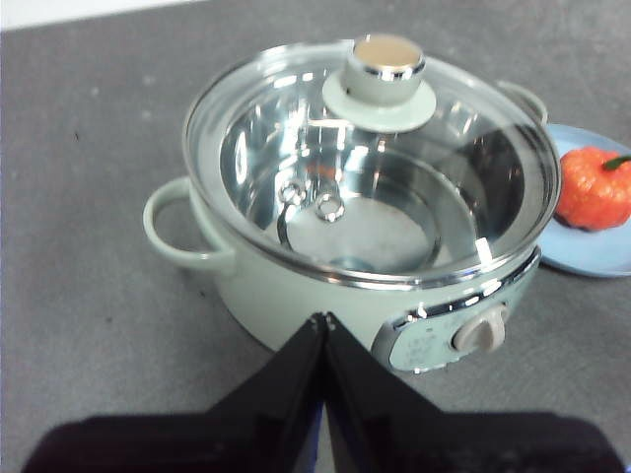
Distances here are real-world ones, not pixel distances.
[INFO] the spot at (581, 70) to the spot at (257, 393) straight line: 679 mm.
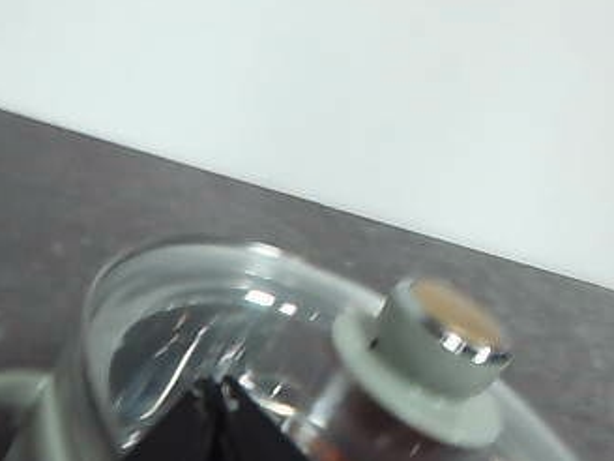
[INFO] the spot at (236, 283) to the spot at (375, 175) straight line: 600 mm.
